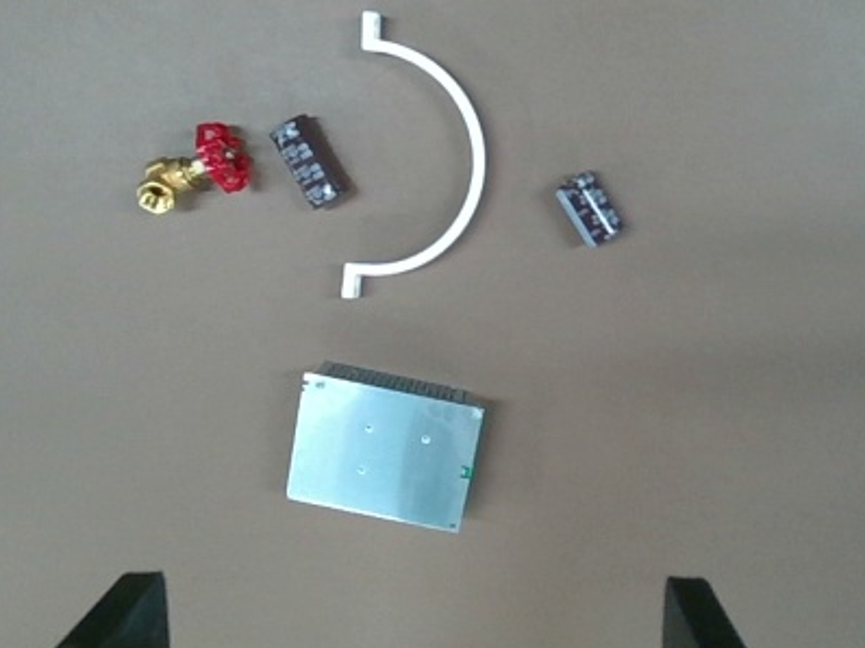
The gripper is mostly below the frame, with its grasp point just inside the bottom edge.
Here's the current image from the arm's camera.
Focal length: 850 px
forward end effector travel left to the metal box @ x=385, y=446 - 44 cm.
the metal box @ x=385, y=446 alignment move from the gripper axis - 5 cm to the left, 8 cm down.
